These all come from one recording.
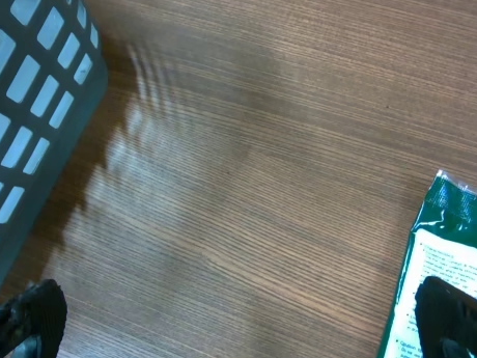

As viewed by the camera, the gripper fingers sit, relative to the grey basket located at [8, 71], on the right.
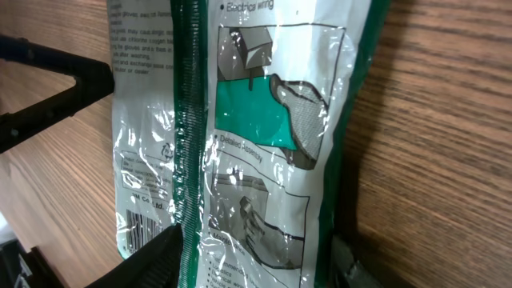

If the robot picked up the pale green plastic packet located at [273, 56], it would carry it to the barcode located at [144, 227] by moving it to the left in the frame.
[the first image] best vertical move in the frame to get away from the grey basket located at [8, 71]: down
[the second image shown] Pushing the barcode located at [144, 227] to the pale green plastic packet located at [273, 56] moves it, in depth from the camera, closer
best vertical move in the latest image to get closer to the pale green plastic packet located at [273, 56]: up
